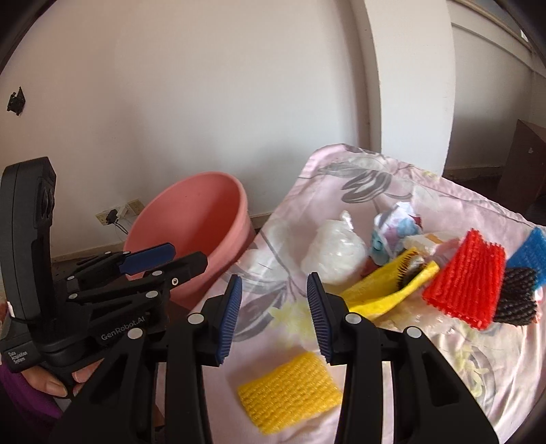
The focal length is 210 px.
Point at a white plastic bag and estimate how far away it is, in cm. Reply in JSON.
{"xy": [336, 253], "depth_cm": 17.2}
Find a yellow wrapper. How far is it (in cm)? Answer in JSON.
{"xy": [386, 290], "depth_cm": 14.4}
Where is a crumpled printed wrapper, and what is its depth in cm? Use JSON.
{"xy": [392, 232], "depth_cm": 19.2}
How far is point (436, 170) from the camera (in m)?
0.555
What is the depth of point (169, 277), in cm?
12.5
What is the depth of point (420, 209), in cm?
22.5
